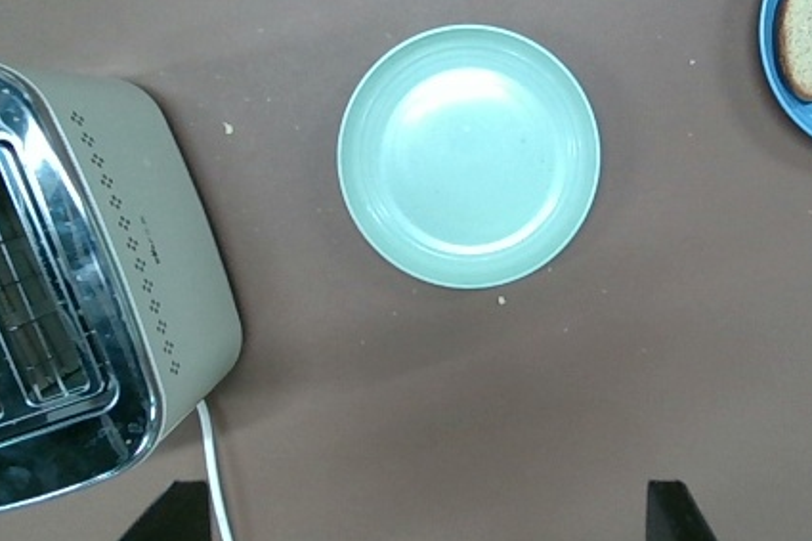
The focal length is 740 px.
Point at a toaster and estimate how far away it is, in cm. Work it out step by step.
Position in the image: (44, 178)
Endpoints: (23, 70), (79, 487)
Size in pixels = √((79 − 23)² + (487 − 70)²) = 421 px
Actual size ≈ 23.8 cm
Depth = focal length × actual size / size in pixels = 740 × 23.8 / 421 = 41.8 cm
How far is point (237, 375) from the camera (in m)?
0.60
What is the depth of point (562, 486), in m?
0.62
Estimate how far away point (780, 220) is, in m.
0.59
